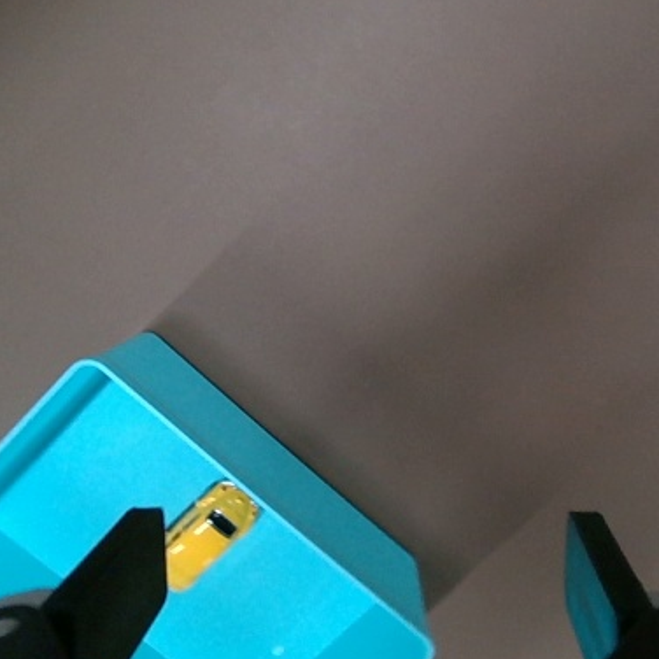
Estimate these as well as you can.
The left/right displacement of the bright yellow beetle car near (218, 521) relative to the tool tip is fourteen centimetres to the left.
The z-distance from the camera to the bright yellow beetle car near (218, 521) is fifty-three centimetres.
